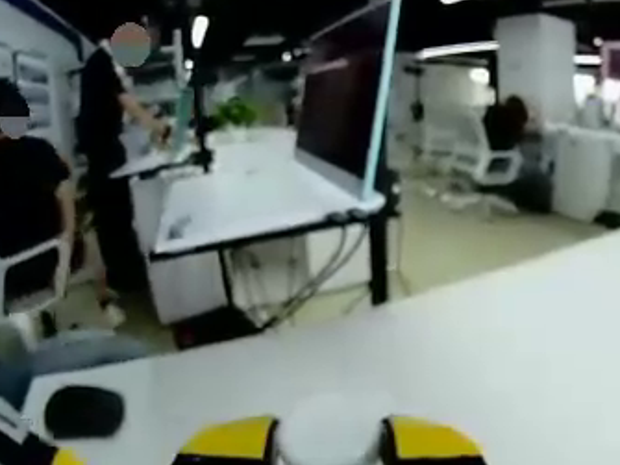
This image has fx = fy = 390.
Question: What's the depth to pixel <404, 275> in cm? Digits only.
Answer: 228.9

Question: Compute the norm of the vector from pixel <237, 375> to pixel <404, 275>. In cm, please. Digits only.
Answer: 199.9

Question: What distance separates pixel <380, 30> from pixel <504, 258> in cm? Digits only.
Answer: 235.4

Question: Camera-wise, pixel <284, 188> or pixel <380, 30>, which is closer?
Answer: pixel <380, 30>

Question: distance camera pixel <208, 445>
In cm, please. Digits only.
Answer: 8.4

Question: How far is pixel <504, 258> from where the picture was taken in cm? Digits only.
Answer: 238.4

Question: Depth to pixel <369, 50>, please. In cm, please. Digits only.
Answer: 43.5

